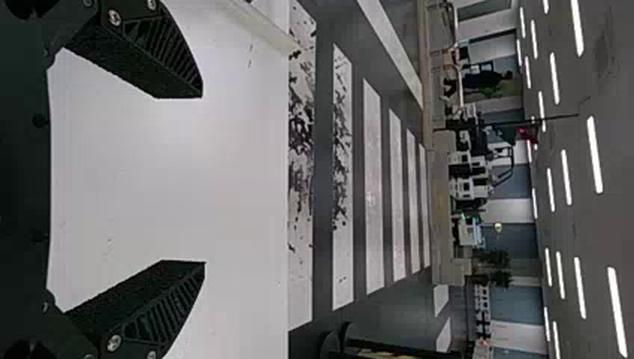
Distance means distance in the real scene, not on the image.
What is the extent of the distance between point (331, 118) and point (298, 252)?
1.160m

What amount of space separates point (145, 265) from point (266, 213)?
0.272 meters

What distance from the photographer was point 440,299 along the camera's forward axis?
662.0 cm

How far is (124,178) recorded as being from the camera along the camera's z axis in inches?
16.54

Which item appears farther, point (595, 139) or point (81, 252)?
point (595, 139)

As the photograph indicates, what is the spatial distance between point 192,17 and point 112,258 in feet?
1.285

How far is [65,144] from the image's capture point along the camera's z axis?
0.363 meters

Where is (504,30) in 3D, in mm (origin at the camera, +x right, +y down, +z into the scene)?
(7079, -5723, 12486)

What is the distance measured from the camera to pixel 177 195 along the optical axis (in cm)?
48.8

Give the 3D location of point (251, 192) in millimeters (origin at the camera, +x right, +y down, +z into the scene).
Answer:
(-138, 28, 638)

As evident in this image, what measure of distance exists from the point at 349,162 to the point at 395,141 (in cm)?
168.6

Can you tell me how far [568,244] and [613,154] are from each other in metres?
3.861

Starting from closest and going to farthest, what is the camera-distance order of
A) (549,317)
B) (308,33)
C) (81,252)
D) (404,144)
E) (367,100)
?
1. (81,252)
2. (308,33)
3. (367,100)
4. (404,144)
5. (549,317)

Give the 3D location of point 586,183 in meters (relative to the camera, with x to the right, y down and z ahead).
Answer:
(4.711, 0.092, 5.725)

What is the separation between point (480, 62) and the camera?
13.356m

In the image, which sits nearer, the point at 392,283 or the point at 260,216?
the point at 260,216

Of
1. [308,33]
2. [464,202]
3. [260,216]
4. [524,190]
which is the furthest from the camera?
[524,190]

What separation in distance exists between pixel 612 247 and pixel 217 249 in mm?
6206

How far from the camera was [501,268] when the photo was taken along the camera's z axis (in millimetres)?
12612

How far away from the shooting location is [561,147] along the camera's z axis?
288.39 inches

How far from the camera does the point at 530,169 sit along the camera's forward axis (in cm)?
1254.2

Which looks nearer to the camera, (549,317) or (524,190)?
(549,317)

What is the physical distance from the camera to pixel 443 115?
687.7 centimetres
